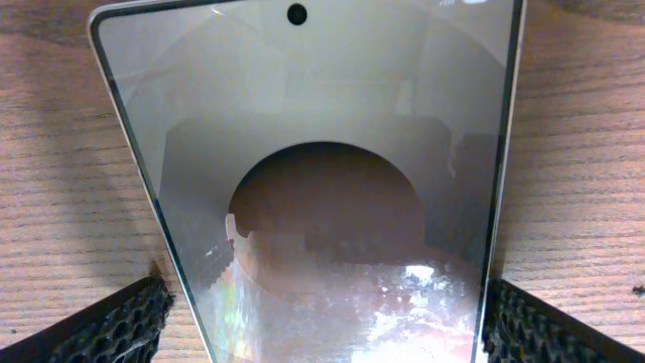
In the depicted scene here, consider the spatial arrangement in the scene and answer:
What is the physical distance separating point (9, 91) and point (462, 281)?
0.378ft

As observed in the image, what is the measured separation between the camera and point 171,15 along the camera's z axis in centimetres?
6.1

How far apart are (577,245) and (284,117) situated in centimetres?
8.6

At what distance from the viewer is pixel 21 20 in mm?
66

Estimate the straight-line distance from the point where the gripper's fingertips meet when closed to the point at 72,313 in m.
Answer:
0.08

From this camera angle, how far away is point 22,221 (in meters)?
0.09

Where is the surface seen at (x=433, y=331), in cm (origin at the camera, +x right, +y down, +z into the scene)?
(3.0, 4.2, 9.1)

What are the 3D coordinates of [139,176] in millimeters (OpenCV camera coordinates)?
(-46, -1, 80)

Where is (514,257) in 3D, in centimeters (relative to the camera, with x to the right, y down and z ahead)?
(5.2, 2.1, 9.0)

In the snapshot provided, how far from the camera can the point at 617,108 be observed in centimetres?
7.3

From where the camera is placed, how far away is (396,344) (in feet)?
0.31

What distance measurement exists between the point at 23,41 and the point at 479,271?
11.6 centimetres

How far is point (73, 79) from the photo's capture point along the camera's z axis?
0.232ft

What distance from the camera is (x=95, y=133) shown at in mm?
76

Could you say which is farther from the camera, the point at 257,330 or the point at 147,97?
the point at 257,330

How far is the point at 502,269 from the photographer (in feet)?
0.30

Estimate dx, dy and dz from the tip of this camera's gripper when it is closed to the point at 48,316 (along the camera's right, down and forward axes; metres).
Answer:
(-0.084, 0.008, 0.005)

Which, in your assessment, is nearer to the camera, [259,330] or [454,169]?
[454,169]

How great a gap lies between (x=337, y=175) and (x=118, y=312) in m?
0.06

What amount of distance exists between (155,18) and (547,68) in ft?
0.27

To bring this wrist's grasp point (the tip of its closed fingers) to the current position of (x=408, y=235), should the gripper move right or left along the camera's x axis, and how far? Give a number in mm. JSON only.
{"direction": "right", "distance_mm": 21}

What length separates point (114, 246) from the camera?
0.09 m

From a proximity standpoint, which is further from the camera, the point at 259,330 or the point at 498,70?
the point at 259,330
